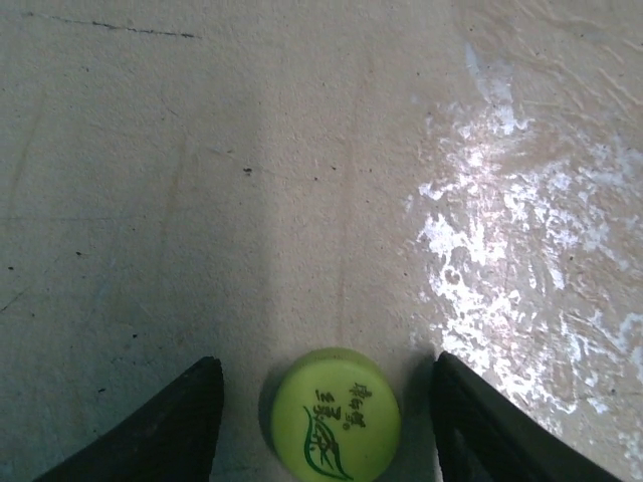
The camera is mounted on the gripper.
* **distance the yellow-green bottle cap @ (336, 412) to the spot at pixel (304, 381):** 1.0 cm
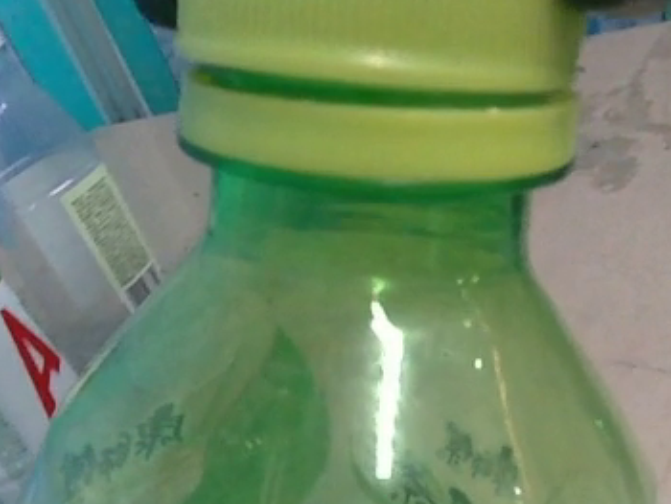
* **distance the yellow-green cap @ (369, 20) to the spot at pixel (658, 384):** 29.6 cm
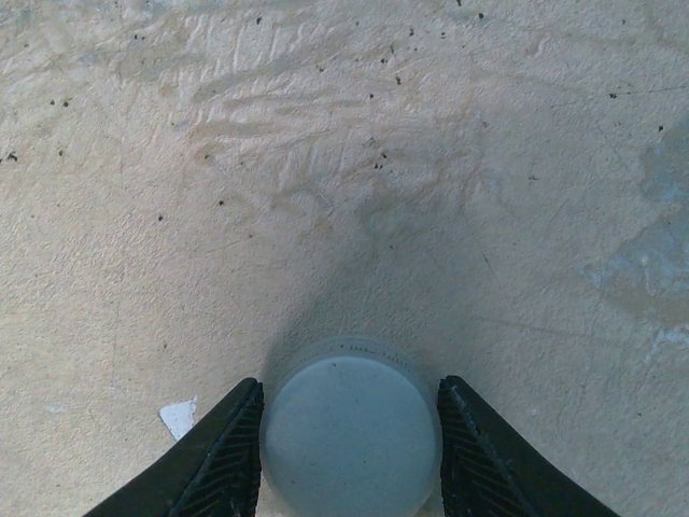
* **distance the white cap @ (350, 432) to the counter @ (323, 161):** 6.1 cm
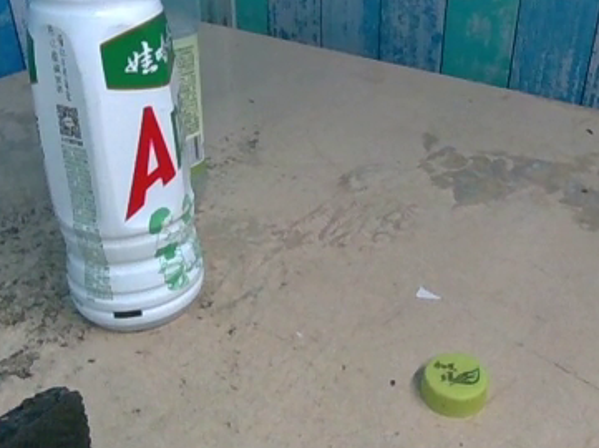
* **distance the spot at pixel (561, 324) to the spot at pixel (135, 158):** 23.0 cm
